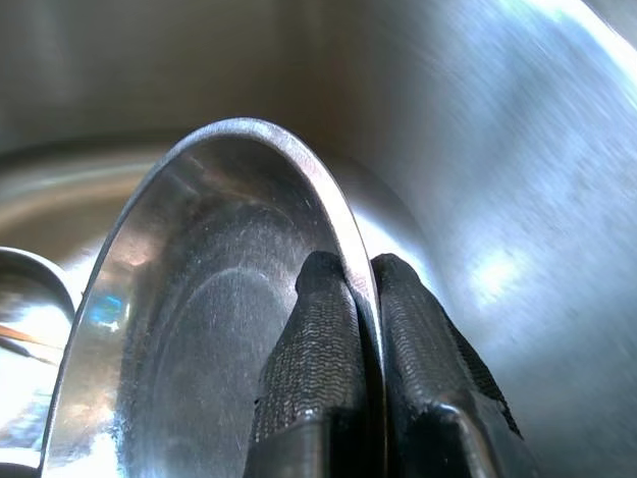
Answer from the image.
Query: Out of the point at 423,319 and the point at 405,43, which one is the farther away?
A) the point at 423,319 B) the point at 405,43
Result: B)
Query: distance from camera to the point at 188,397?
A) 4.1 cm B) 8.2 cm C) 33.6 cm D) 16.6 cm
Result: D)
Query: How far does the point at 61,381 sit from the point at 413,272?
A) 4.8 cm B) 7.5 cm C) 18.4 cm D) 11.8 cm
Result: C)
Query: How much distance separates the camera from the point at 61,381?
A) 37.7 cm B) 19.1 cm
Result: B)
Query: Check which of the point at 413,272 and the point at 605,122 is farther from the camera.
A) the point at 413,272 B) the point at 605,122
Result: B)
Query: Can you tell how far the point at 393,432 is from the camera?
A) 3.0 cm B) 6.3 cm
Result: B)
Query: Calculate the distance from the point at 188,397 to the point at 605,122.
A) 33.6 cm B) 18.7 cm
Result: B)
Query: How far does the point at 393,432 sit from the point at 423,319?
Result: 1.8 cm.
